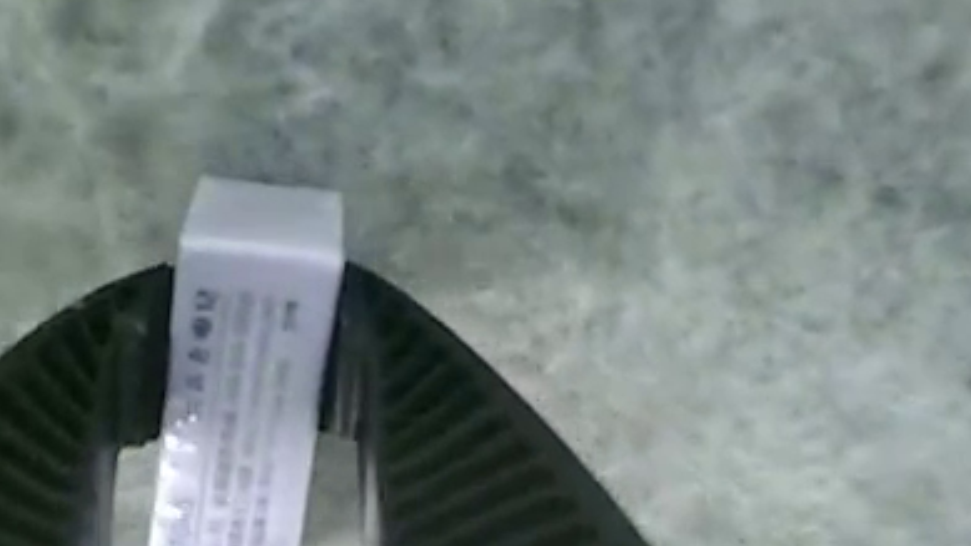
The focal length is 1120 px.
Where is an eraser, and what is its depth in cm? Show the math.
Position in the image: (243, 385)
Edges: (160, 447), (313, 463)
Apparent size = √((313 - 160)² + (463 - 447)²) = 154 px
True size ≈ 1.6 cm
Depth = focal length · true size / apparent size = 1120 · 1.6 / 154 = 11.6 cm
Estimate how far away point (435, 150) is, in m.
0.123
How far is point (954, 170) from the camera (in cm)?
12.2
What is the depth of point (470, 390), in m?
0.105
